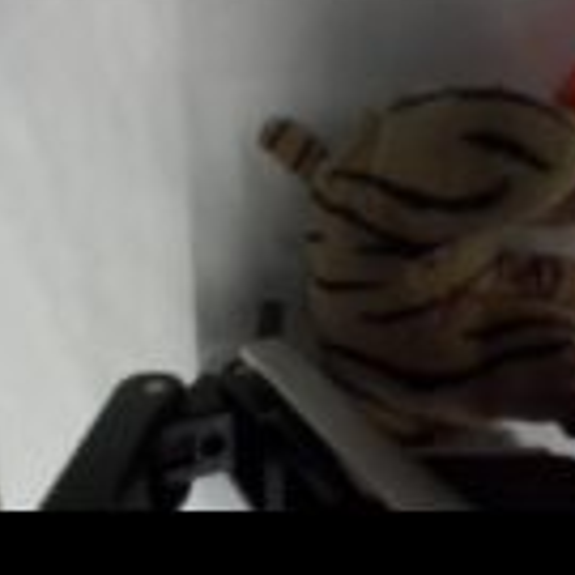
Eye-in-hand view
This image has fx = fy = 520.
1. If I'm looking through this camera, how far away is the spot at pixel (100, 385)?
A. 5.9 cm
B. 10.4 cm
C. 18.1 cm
C
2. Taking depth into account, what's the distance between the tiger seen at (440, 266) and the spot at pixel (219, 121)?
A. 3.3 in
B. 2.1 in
A
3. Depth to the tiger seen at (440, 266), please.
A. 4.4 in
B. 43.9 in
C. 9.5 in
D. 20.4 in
A
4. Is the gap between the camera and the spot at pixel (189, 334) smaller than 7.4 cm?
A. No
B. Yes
A
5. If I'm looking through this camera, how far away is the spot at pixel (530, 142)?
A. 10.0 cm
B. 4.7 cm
A
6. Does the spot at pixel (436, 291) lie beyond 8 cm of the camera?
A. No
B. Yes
B
